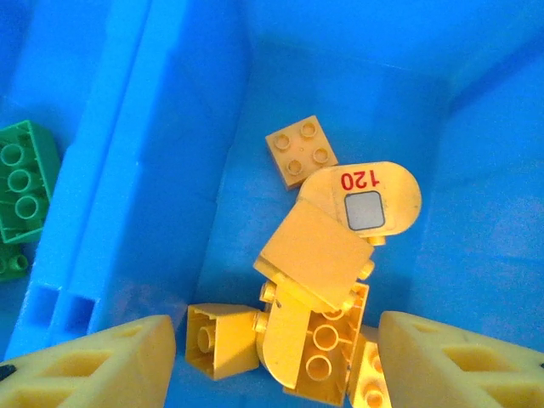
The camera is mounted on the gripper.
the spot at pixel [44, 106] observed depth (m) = 0.212
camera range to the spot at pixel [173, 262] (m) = 0.145
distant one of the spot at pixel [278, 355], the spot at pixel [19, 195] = spot at pixel [19, 195]
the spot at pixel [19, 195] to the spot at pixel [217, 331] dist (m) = 0.139
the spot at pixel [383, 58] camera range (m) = 0.203
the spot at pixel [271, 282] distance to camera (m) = 0.162
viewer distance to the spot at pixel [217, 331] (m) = 0.159
